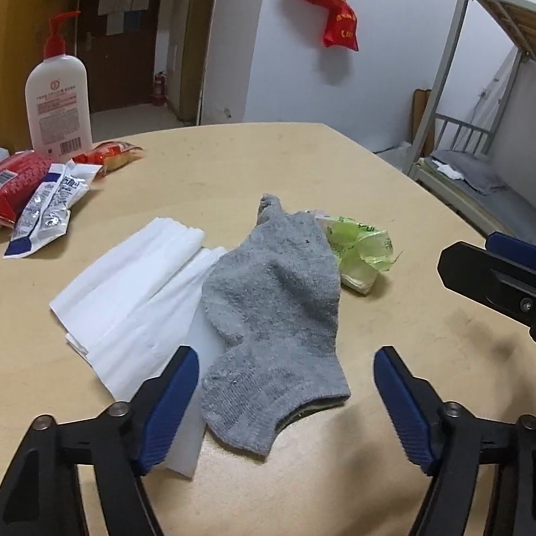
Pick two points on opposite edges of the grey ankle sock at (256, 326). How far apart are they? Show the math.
Physical size ≈ 6.8 cm
Edges: (212, 326), (337, 326)
Apparent size = 337 - 212 = 125 px
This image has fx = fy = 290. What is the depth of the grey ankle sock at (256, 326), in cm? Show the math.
Distance = focal length · physical size / apparent size = 290 · 6.8 / 125 = 15.8 cm
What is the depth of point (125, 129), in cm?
231.9
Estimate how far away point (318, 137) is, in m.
0.45
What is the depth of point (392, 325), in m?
0.19
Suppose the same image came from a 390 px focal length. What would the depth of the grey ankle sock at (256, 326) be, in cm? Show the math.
Distance = focal length · physical size / apparent size = 390 · 6.8 / 125 = 21.2 cm
